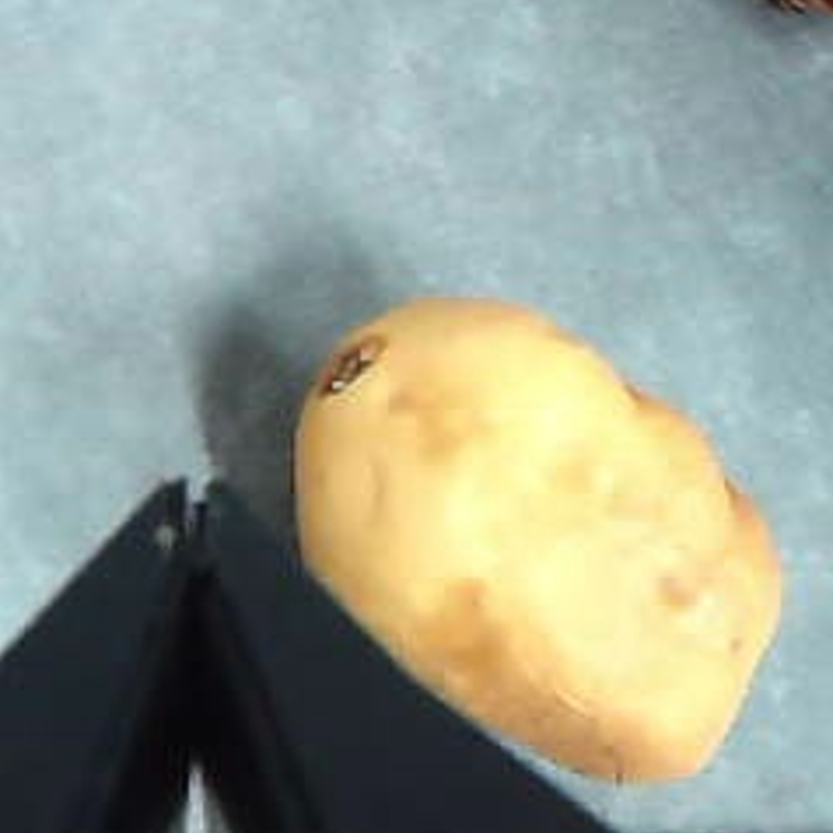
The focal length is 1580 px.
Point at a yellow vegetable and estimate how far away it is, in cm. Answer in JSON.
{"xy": [526, 526], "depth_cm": 23.1}
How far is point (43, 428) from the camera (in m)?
0.253
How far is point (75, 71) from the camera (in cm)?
27.4
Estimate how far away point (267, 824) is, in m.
0.090
